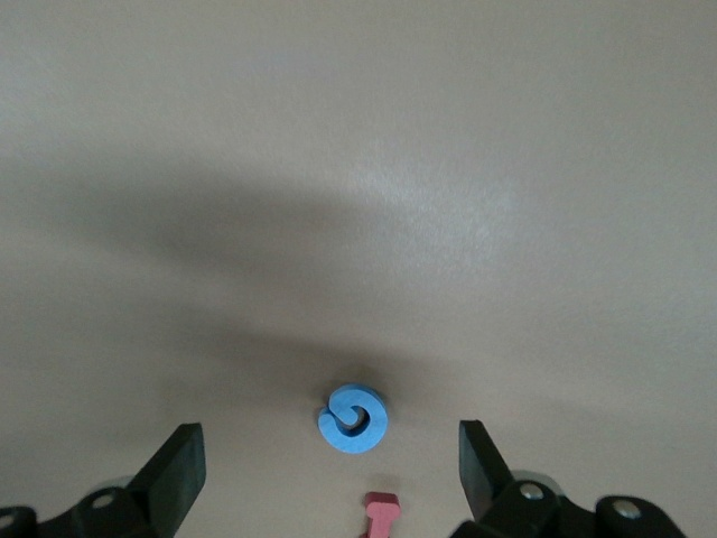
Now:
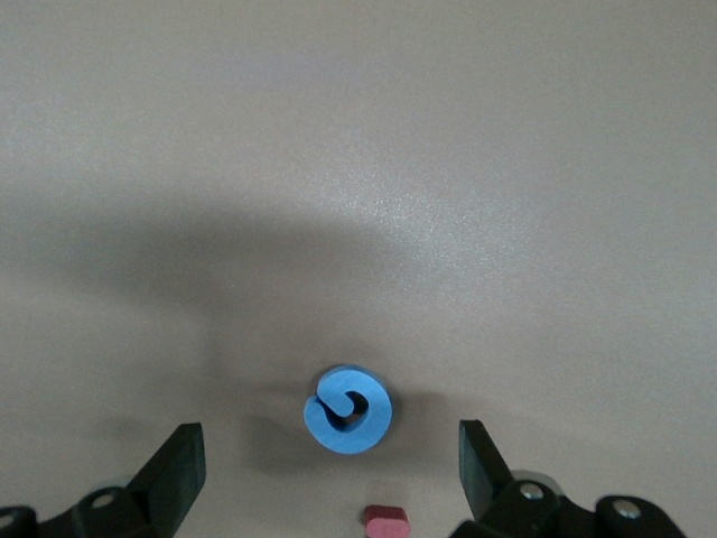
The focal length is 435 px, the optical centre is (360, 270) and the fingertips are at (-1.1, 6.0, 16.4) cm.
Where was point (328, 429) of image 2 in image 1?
[337, 434]
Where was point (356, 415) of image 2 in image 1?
[359, 424]
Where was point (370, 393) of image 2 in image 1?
[371, 407]
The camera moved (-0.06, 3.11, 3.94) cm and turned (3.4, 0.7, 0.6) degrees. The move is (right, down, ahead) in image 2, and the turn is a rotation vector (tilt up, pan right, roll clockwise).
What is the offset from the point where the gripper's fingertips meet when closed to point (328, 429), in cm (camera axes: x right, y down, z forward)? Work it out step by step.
In image 1: (337, 434)
Lens distortion: small
With the camera's turn undone = (337, 434) rotated by (-3.4, -0.7, -0.6) degrees = (333, 465)
Disparity in y = 465 - 429 = 36 px
Pixels from centre = 465 - 270 = 195 px
Depth = (focal length * move down - pixels from centre * move ahead) / disparity = (435 * 3.11 - 195 * 3.94) / 36 = (1352.85 - 768.3) / 36 = 584.55 / 36 = 16.2 cm
Right of the camera = (x - centre x) * depth / focal length = (328 - 360) * 16.2 / 435 = -1.2 cm
Down from the camera = (y - centre y) * depth / focal length = (429 - 270) * 16.2 / 435 = 5.9 cm
Offset = (right, down, depth) - fingertips = (-1.2, 5.9, 16.2) - (-1.1, 6.0, 16.4) = (-0.1, -0.1, -0.2) cm
Between the fingers? yes
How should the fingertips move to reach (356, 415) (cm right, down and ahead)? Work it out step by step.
In image 1: (359, 424)
Lens distortion: small
With the camera's turn undone = (359, 424) rotated by (-3.4, -0.7, -0.6) degrees = (355, 454)
Disparity in y = 454 - 415 = 39 px
Pixels from centre = 454 - 270 = 184 px
Depth = (focal length * move down - pixels from centre * move ahead) / disparity = (435 * 3.11 - 184 * 3.94) / 39 = (1352.85 - 724.96) / 39 = 627.89 / 39 = 16.1 cm
Right of the camera = (x - centre x) * depth / focal length = (356 - 360) * 16.1 / 435 = -0.1 cm
Down from the camera = (y - centre y) * depth / focal length = (415 - 270) * 16.1 / 435 = 5.4 cm
Offset = (right, down, depth) - fingertips = (-0.1, 5.4, 16.1) - (-1.1, 6.0, 16.4) = (1.0, -0.6, -0.3) cm
Between the fingers? yes
